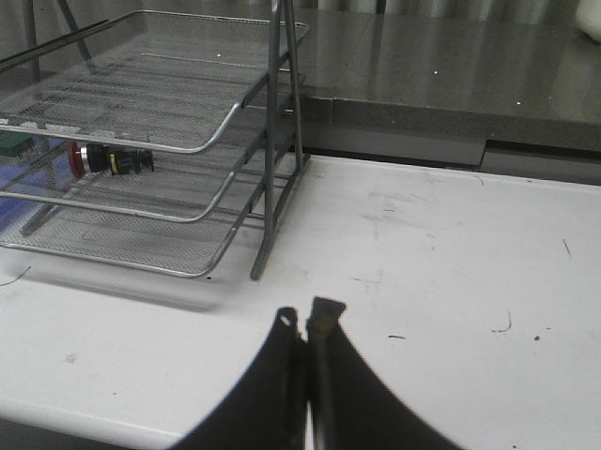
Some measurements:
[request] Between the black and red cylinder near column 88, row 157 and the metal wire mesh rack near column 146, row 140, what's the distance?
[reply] 9.7 centimetres.
